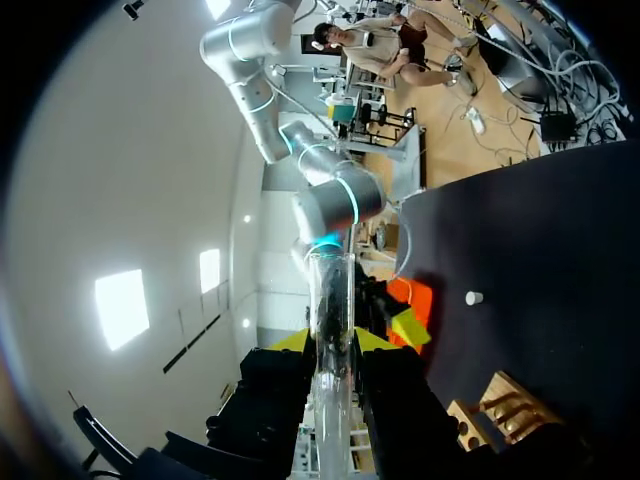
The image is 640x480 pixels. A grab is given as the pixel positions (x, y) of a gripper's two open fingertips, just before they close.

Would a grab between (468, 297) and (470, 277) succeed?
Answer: No

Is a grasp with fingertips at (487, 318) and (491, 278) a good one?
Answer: No

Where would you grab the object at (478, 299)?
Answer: [[477, 310], [478, 285]]

